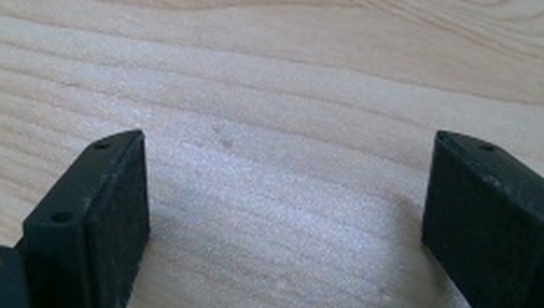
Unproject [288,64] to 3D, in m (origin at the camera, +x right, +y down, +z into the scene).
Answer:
(0.004, -0.023, 0.130)

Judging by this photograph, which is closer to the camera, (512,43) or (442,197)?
(442,197)

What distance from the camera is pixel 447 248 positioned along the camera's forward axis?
8.9 centimetres

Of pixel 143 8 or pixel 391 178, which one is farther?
pixel 143 8

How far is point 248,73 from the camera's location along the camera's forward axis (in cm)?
12.8

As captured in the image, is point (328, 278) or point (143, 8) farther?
point (143, 8)

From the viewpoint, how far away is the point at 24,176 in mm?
112

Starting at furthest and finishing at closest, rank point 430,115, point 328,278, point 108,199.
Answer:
point 430,115 > point 328,278 > point 108,199

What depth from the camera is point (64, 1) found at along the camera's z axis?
13.7cm

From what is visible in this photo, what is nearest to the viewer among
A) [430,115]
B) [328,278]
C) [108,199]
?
[108,199]

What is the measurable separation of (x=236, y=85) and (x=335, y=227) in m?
0.043

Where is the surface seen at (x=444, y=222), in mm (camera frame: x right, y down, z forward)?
(30, 12, 90)

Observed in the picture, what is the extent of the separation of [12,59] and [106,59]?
0.080ft

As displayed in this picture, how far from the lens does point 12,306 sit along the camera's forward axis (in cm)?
5.4

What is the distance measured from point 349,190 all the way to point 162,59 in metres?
0.058

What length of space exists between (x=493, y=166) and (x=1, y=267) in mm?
72

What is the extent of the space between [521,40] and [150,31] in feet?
0.323

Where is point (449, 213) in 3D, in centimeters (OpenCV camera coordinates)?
(3.0, 1.0, 8.8)

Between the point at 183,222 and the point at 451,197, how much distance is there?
0.179ft

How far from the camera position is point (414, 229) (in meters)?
0.111

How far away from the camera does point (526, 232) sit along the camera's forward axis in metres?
0.070

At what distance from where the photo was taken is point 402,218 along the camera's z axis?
112mm

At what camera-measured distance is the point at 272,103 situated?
0.407 feet
